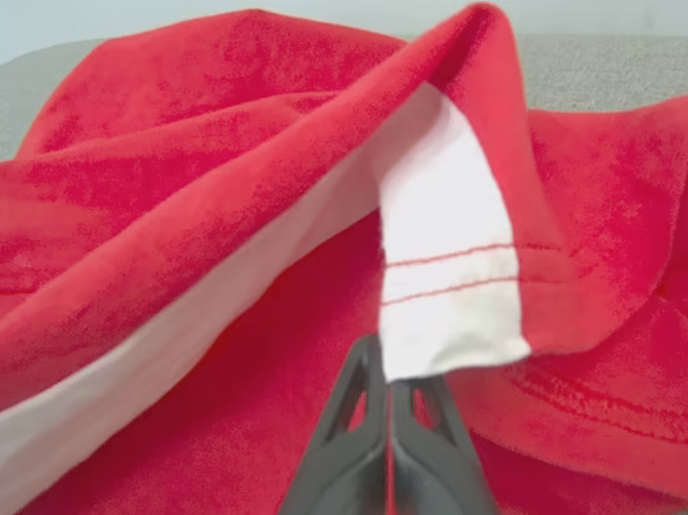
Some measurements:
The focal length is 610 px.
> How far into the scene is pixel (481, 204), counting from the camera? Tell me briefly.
About 10.5 centimetres from the camera.
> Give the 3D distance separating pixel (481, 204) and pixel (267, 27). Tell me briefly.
12.8 centimetres or so.
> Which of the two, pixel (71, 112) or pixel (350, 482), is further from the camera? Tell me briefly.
Pixel (71, 112) is the more distant one.
